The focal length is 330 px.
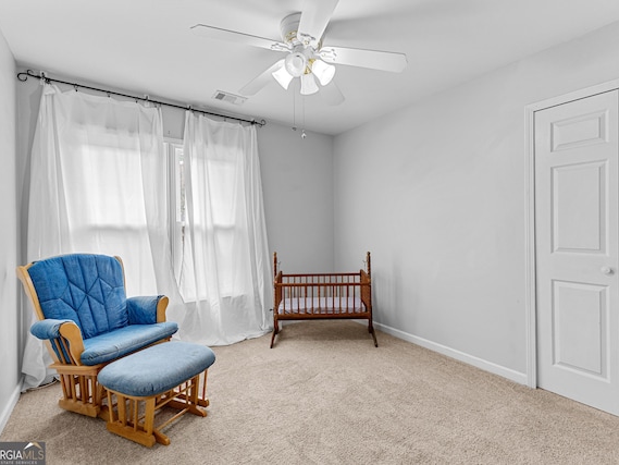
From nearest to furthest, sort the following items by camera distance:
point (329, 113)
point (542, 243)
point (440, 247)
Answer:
point (542, 243), point (440, 247), point (329, 113)

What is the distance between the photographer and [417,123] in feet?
10.8

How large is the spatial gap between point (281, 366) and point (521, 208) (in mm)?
2317

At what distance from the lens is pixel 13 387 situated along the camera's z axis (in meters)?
2.34

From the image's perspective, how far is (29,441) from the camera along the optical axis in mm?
1906

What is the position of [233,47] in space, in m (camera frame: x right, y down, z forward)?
(-0.52, -1.28, 2.34)

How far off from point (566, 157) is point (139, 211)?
345 centimetres

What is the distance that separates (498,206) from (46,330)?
3.18 m

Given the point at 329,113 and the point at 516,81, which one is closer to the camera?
the point at 516,81

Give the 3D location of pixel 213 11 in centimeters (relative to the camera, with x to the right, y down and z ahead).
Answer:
(-55, -127, 195)

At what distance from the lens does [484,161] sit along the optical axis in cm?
270

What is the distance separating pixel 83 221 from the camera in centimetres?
284

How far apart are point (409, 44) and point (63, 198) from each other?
288 cm

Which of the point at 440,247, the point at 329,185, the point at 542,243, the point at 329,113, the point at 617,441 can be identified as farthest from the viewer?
the point at 329,185

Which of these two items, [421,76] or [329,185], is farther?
[329,185]

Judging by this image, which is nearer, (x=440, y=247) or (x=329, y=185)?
(x=440, y=247)

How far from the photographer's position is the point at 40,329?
78.2 inches

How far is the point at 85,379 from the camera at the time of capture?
2.13 m

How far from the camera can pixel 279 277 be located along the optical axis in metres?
3.53

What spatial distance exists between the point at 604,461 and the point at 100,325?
306cm

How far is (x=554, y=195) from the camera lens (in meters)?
2.29

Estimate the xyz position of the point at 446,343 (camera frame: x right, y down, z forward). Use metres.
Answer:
(1.27, 1.03, 3.03)

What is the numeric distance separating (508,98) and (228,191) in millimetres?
2737
